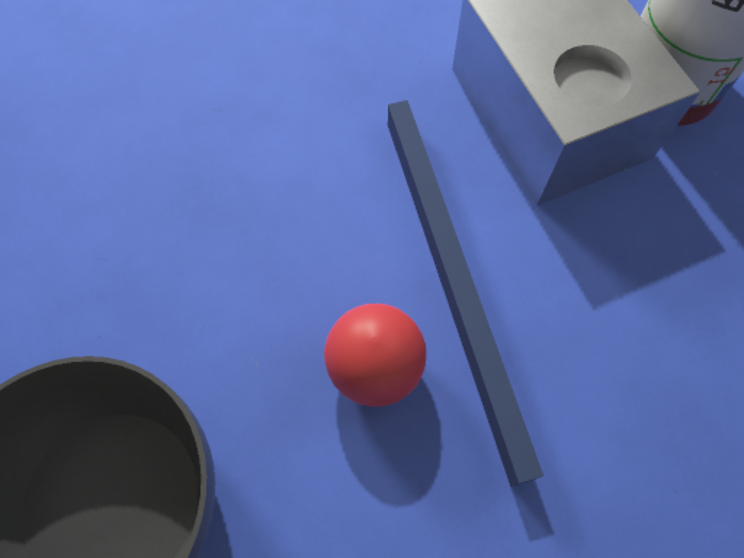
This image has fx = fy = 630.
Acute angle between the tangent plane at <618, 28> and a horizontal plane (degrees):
0 deg
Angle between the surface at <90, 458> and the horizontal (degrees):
0 deg
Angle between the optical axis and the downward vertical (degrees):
23 deg
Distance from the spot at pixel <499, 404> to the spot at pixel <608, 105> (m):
0.131 meters
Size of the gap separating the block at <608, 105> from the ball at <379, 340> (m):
0.089 meters
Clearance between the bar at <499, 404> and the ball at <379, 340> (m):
0.019 meters
